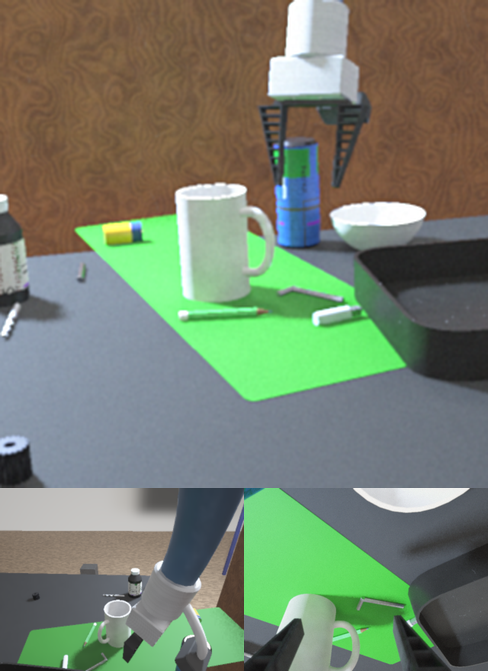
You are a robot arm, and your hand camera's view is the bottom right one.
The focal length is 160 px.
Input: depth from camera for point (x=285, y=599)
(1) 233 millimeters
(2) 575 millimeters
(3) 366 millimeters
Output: (1) 233 millimeters
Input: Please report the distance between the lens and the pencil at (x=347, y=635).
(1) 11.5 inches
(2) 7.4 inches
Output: (1) 11.5 inches
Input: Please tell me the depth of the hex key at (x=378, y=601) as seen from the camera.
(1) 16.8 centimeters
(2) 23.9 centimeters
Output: (2) 23.9 centimeters
